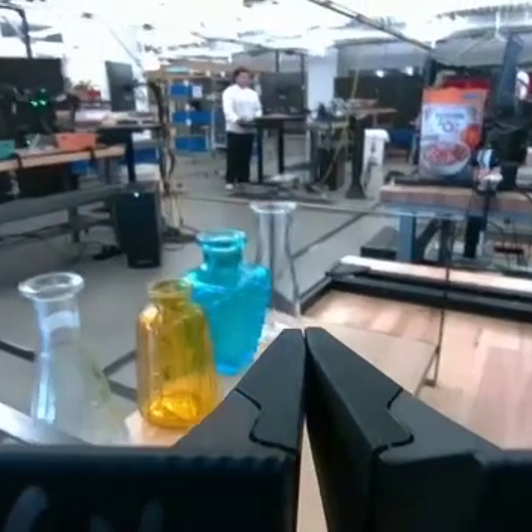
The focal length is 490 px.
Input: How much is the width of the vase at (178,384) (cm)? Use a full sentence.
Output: The real width of the vase at (178,384) is roughly 5.6 cm.
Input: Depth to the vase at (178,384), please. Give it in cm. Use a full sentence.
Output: By my estimate, the vase at (178,384) is 36.7 cm from the camera.
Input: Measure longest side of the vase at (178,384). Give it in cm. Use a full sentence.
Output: Tip to tip, the vase at (178,384) measures about 11.4 cm.
